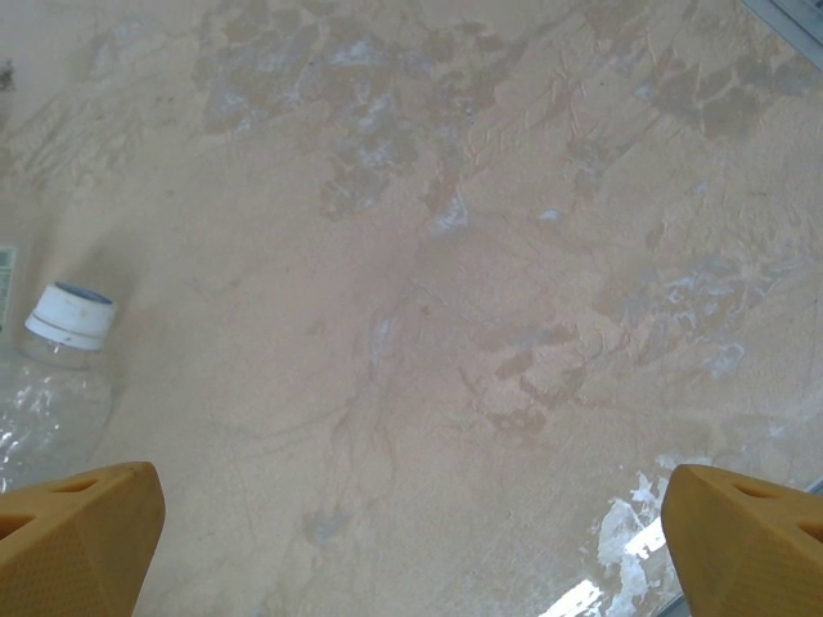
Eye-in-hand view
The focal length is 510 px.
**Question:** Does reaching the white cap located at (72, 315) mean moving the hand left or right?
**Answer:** left

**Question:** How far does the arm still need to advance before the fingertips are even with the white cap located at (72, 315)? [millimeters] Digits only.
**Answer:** 124

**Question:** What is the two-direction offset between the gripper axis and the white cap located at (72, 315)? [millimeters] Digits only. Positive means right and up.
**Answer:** [-149, -30]

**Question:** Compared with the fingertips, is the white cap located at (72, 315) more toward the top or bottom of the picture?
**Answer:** top

